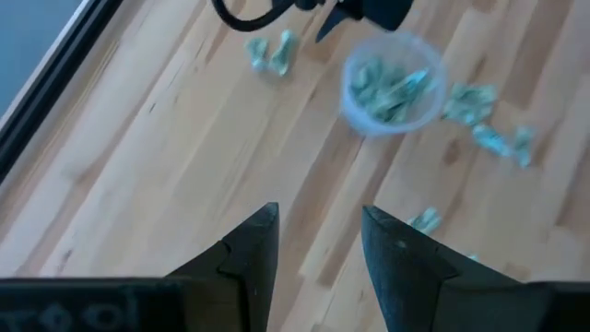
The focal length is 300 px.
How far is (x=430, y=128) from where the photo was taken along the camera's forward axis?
38.9 cm

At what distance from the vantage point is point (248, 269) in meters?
0.068

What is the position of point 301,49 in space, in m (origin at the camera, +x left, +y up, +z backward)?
(-0.007, 0.158, -0.394)

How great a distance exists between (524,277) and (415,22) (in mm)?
360

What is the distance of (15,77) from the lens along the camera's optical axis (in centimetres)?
35.5

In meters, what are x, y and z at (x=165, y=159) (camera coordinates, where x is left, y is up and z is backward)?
(0.162, 0.013, -0.367)

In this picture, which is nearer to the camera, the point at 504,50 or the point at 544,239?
the point at 544,239

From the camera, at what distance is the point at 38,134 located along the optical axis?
1.188ft

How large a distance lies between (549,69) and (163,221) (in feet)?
1.809

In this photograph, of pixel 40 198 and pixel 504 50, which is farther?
pixel 504 50

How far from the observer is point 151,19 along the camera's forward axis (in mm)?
387

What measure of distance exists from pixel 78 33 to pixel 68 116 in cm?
10.4

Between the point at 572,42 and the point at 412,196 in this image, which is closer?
the point at 412,196

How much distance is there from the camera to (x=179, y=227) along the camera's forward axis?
35.8 centimetres

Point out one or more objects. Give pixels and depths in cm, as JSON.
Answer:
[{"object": "packets", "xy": [491, 140], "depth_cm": 38.3}]

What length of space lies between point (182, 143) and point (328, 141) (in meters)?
0.183

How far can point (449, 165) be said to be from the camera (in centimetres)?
38.4

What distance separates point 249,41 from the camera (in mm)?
389
